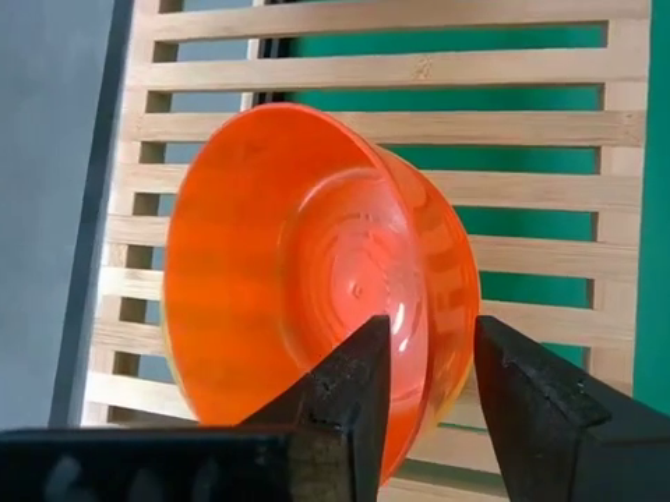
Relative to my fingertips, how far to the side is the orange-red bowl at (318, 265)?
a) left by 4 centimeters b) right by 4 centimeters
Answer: a)
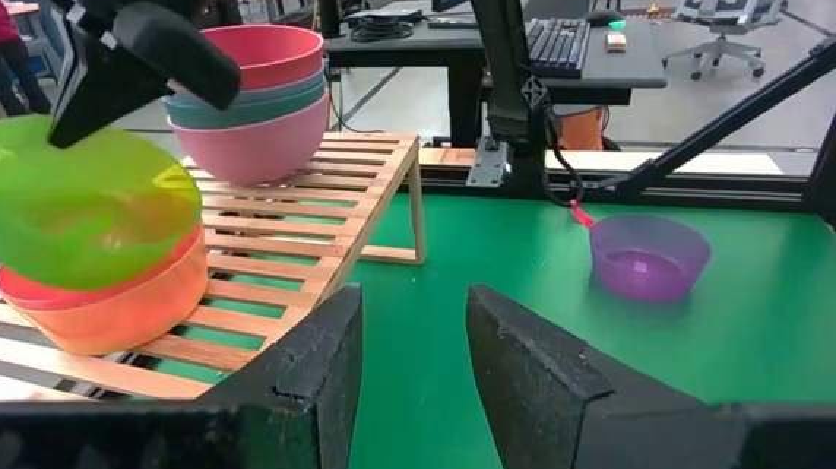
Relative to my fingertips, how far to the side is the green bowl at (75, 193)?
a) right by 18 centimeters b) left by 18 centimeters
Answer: b)
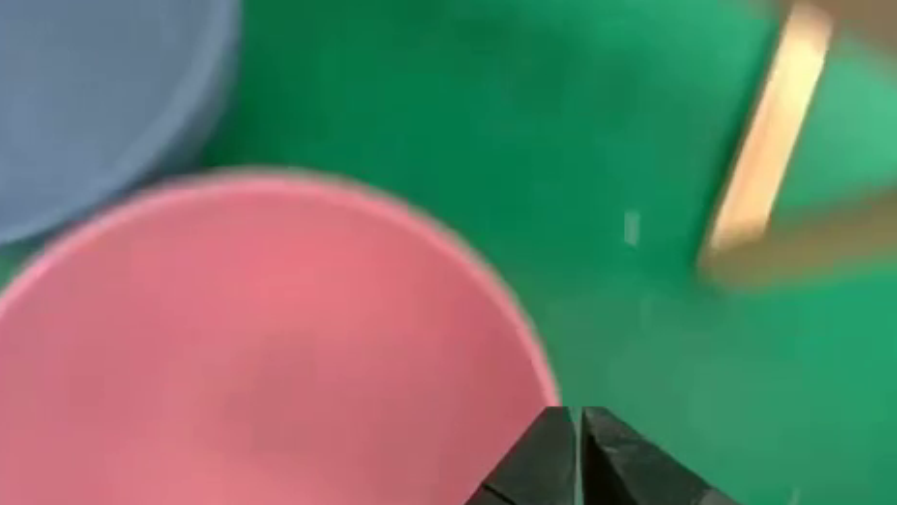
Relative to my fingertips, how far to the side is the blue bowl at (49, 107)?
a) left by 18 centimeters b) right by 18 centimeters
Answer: a)
